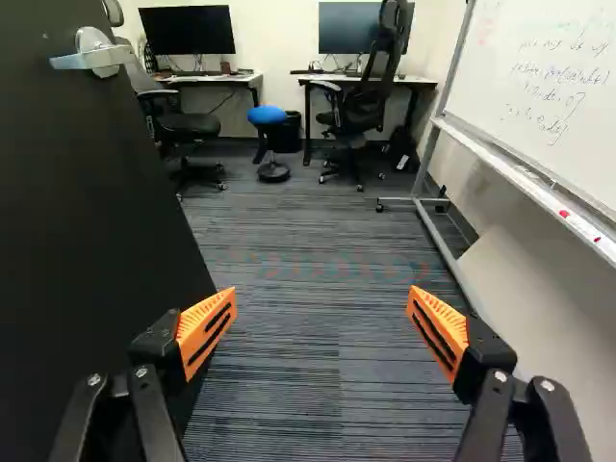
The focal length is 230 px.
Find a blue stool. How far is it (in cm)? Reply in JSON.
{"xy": [266, 117], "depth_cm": 179.0}
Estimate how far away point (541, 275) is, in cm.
83.9
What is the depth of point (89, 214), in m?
0.401
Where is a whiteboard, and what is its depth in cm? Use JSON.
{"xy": [533, 86], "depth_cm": 74.9}
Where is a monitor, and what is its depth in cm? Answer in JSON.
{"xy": [176, 29], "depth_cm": 204.1}
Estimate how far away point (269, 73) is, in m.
2.437
